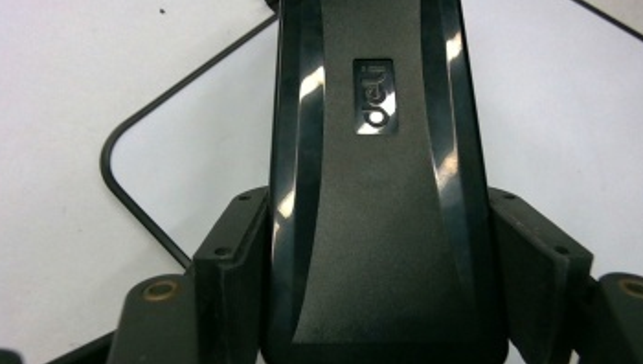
Which is nearer to the camera, would you say: the surface at [160, 216] or the surface at [533, 291]?
the surface at [533, 291]
Kindly provide the distance between the surface at [241, 212] and the surface at [272, 333].
approx. 2.5 cm
Estimate the distance between the camera and the surface at [272, 333].
approx. 7.4 cm
The surface at [570, 15] or the surface at [377, 359], which one's closer?
the surface at [377, 359]
